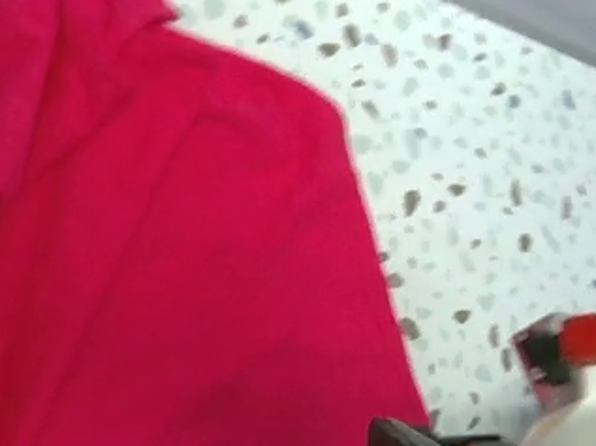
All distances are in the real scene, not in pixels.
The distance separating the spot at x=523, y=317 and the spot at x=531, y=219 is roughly 0.094 m.
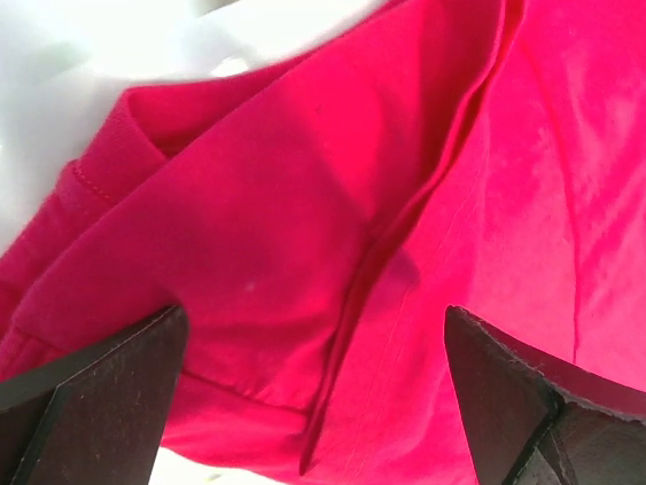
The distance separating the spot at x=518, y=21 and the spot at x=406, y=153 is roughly 0.060 m.
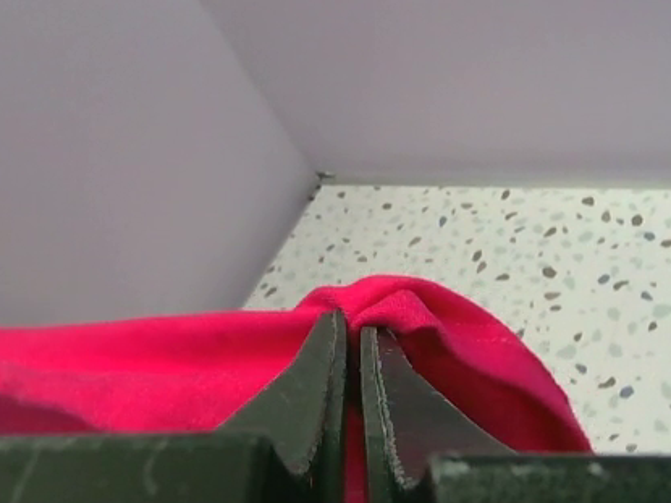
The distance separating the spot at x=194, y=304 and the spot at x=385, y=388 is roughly 1.005 m.
